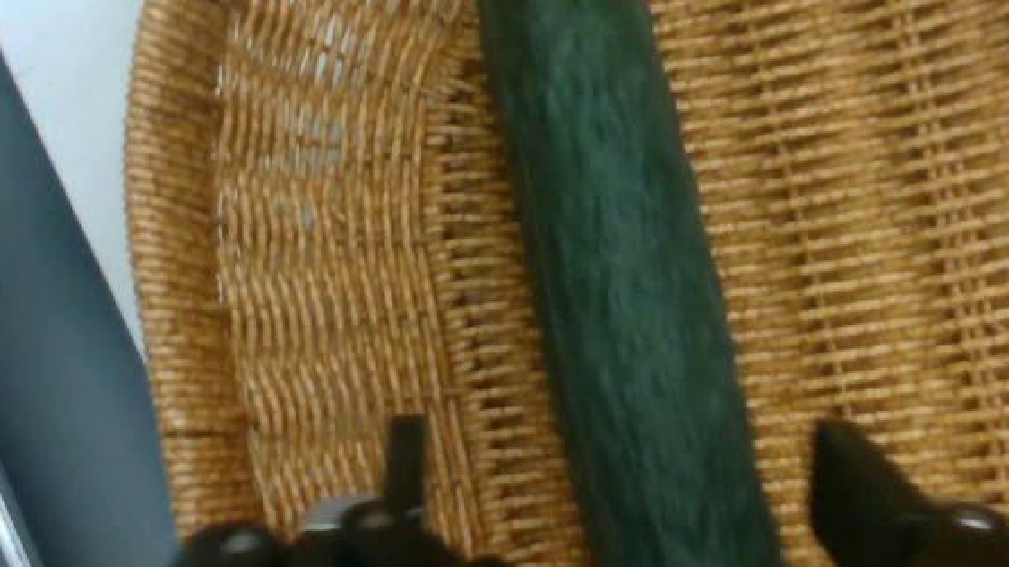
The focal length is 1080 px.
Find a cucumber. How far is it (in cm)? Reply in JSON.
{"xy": [615, 286], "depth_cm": 22.2}
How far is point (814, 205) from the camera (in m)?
0.255
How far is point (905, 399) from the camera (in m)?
0.246
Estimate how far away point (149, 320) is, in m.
0.235
